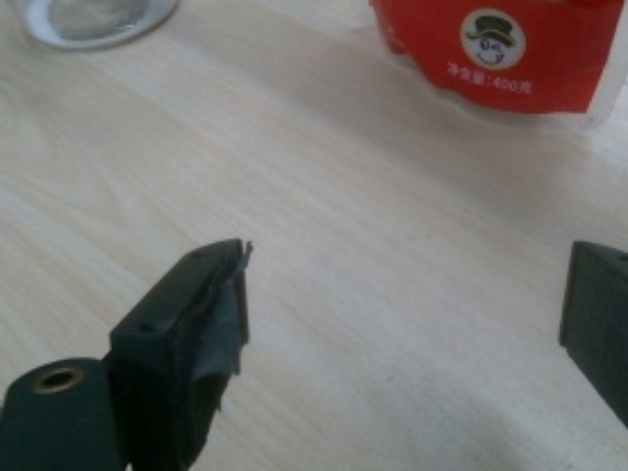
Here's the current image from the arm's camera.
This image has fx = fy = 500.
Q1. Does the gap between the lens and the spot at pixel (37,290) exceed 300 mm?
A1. no

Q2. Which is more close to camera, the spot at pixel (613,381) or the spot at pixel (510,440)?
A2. It's the spot at pixel (613,381).

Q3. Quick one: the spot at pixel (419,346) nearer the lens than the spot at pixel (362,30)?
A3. yes

